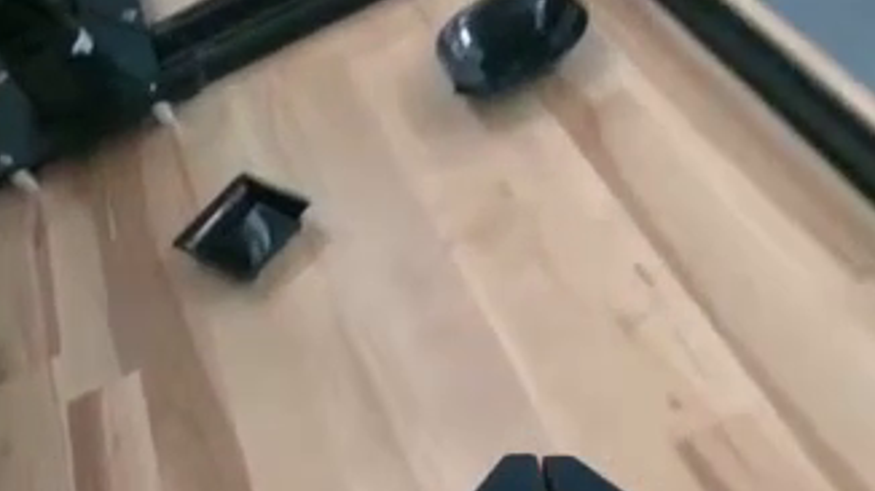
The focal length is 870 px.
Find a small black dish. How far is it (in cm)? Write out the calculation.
Location: (513, 33)
Edges: (444, 69), (579, 2)
Apparent size = √((579 − 444)² + (69 − 2)²) = 151 px
Actual size ≈ 8.8 cm
Distance from the camera = focal length × actual size ÷ apparent size = 870 × 8.8 ÷ 151 = 50.7 cm
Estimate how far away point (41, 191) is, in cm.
59.0
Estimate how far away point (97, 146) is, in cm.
60.5
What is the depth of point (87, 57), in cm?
57.5
